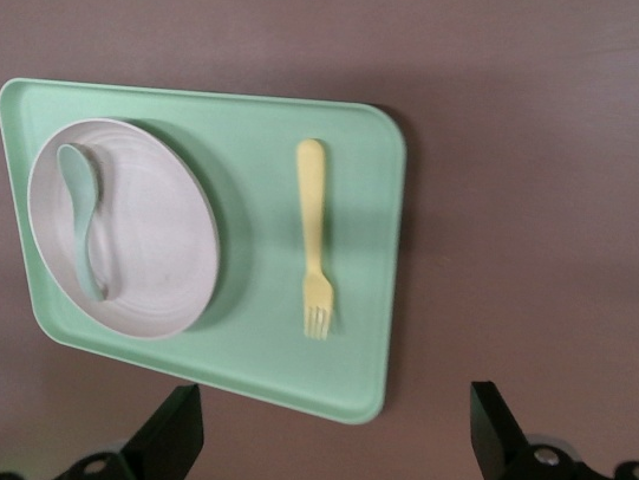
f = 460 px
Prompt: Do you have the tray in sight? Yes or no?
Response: Yes

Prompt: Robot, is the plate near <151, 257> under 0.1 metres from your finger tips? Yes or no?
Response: No

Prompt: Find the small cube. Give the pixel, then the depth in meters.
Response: I don't see the small cube anywhere in the frame.

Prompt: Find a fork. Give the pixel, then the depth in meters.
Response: <313, 233>, 0.36 metres

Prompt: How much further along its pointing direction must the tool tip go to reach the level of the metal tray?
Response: I can't spot any metal tray.

